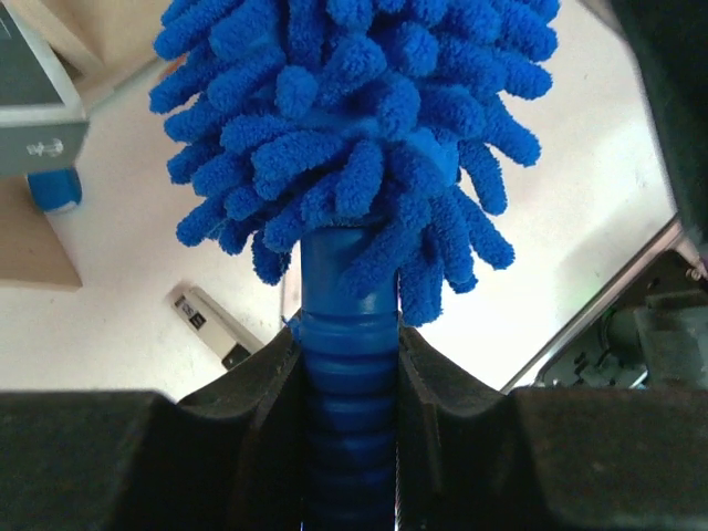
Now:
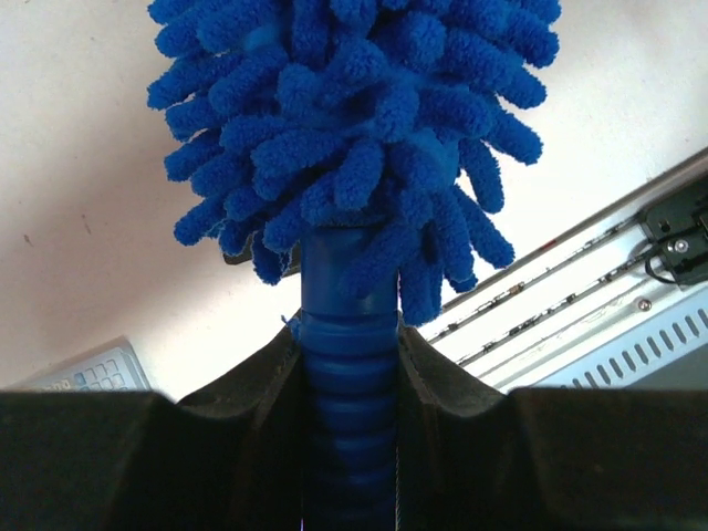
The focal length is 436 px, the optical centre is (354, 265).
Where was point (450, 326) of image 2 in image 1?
hidden
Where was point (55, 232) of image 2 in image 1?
hidden
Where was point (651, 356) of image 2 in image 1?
hidden
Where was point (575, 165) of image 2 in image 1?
[484, 348]
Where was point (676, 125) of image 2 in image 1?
[546, 307]
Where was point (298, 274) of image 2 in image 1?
hidden
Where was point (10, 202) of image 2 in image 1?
hidden
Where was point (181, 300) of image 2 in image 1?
hidden
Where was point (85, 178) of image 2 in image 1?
hidden
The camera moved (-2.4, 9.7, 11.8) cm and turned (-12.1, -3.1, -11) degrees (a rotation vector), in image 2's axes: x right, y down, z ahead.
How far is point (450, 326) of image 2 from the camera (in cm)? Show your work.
Same point in image 1: hidden, so can't triangulate
Depth: about 35.7 cm
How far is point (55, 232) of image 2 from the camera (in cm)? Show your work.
Same point in image 1: hidden, so can't triangulate
Depth: about 37.1 cm
